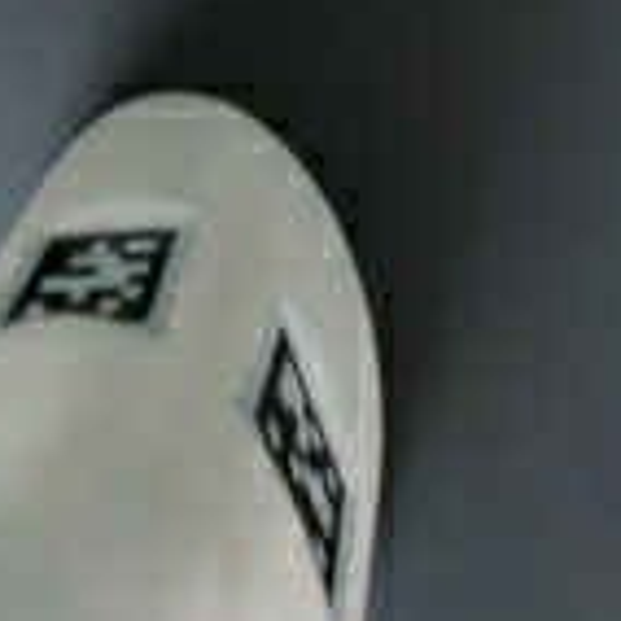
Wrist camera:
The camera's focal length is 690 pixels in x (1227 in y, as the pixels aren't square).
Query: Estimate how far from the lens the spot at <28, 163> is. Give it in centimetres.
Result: 15.1 cm
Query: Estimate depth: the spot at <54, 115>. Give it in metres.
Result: 0.150 m
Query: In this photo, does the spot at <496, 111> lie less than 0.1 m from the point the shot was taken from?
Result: no
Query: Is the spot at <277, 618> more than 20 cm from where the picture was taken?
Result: no
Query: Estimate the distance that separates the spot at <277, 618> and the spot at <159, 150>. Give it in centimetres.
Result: 6.4 cm
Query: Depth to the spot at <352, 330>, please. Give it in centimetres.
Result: 14.0 cm
